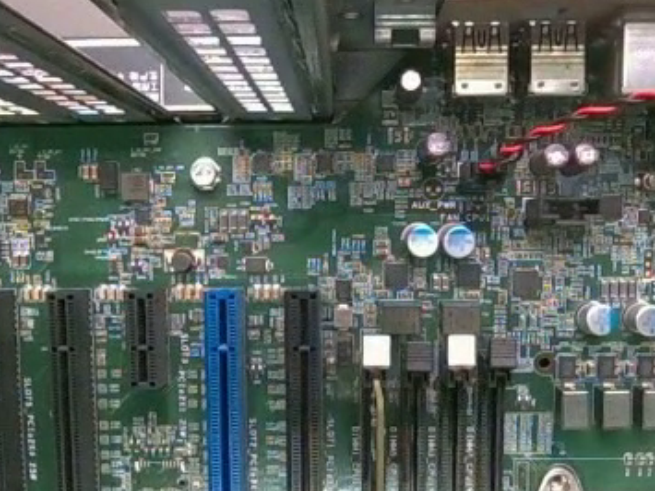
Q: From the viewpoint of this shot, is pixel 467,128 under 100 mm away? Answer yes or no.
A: No.
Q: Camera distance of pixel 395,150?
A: Around 190 mm.
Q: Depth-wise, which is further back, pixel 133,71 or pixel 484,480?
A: Pixel 484,480.
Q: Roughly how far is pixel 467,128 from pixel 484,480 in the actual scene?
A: Around 92 mm.
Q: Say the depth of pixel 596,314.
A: Around 180 mm.
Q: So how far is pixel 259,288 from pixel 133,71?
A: Around 69 mm.
